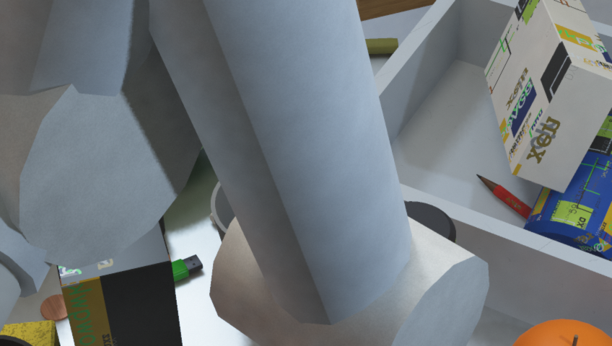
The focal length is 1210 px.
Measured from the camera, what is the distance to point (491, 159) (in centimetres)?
97.4

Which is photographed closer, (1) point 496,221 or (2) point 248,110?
(2) point 248,110

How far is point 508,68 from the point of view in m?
0.928

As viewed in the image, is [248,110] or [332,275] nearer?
[248,110]

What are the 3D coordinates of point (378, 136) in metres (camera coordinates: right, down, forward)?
(0.029, -0.015, 0.491)

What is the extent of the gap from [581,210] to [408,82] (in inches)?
8.26

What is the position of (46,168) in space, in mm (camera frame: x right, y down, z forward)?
(-92, -2, 429)

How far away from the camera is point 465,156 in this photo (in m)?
0.977

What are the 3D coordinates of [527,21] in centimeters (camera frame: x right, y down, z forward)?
(16.9, -11.5, 92.0)

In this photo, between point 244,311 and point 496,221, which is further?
point 496,221

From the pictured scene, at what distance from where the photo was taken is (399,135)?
997 mm

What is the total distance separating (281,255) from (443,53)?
53.9cm

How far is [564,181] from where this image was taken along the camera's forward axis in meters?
0.830

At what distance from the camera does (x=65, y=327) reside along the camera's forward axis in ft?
2.817

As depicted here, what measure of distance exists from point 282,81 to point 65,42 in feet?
0.247

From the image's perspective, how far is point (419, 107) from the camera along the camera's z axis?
1.022m

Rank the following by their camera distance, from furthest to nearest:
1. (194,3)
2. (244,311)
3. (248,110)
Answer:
(244,311)
(248,110)
(194,3)

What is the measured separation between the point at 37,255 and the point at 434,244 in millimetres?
215

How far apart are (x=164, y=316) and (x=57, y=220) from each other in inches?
10.75

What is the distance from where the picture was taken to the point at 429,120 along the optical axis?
3.313 feet

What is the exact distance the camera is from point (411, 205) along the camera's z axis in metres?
0.754

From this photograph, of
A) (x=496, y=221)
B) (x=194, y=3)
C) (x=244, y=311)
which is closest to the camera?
(x=194, y=3)
